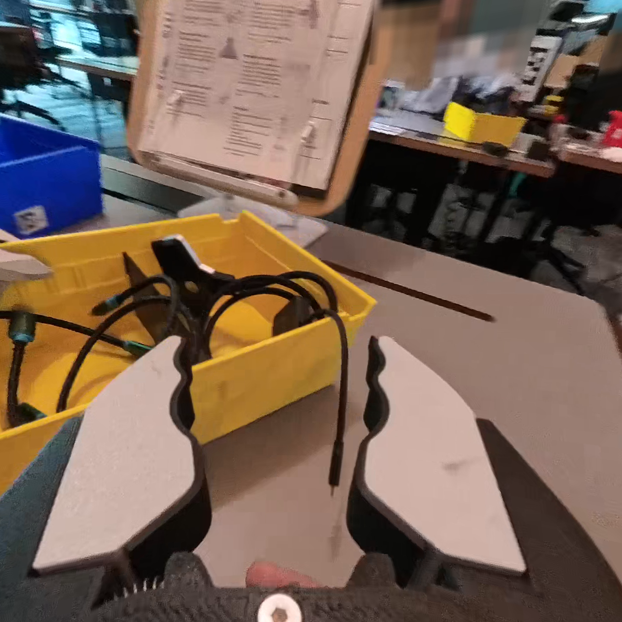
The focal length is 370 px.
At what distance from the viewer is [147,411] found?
0.279 ft

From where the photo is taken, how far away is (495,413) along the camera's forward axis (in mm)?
379

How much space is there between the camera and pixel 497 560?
2.29 inches

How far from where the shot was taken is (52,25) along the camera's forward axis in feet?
15.30

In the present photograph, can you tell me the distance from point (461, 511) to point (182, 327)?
0.27 meters

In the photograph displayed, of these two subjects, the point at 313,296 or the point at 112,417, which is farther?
the point at 313,296

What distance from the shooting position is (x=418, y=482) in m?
0.07

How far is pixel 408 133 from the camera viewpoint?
1685 millimetres

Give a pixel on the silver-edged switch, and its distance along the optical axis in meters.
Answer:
(180,250), 0.354 meters

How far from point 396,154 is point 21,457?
180.2 cm

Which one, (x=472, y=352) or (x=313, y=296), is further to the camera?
(x=472, y=352)

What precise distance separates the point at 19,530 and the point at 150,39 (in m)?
0.66

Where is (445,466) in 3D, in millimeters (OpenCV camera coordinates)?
(28, 33, 76)

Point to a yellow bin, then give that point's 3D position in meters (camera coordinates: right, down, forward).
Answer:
[268,379], at (-0.034, 0.055, 0.278)

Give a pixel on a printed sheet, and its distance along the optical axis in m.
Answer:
(249, 65), 0.518 m

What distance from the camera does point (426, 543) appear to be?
60 millimetres

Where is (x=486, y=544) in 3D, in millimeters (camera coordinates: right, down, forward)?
(30, 40, 61)

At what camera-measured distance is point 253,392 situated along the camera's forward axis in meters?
0.28

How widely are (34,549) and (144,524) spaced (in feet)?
0.06
